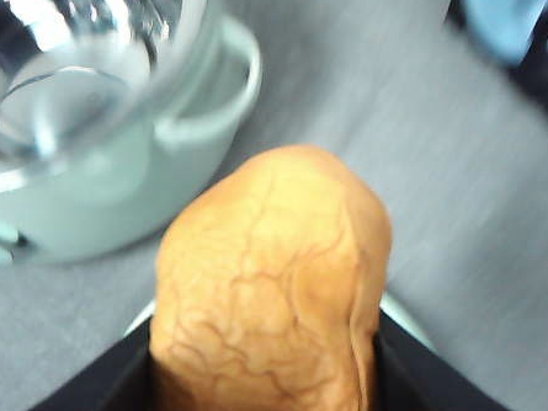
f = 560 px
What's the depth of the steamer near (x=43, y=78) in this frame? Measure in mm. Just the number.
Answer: 397
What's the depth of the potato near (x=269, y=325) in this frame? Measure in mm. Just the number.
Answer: 95
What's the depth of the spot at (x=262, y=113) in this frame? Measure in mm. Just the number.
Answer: 410
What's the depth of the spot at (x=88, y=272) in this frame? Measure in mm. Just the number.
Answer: 377
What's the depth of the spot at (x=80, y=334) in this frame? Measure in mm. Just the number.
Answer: 362
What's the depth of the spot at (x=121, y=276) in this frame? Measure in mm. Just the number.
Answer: 375
